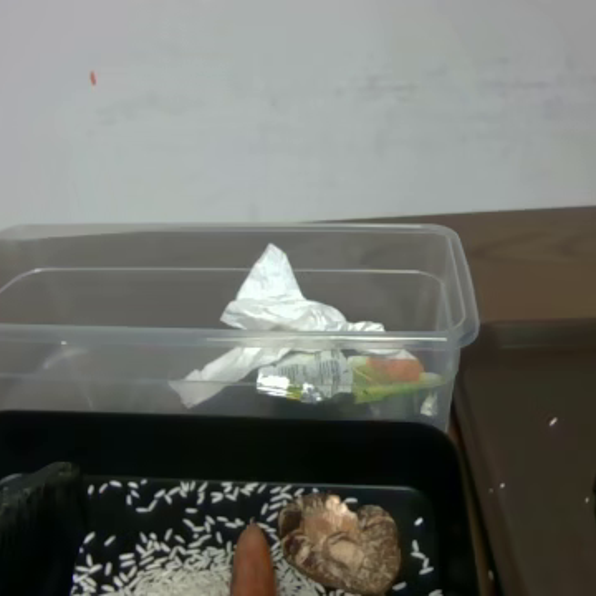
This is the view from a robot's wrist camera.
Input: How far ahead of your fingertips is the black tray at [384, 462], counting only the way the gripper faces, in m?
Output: 0.150
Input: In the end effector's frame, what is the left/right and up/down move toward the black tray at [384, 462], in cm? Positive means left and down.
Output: [-2.3, 13.4]
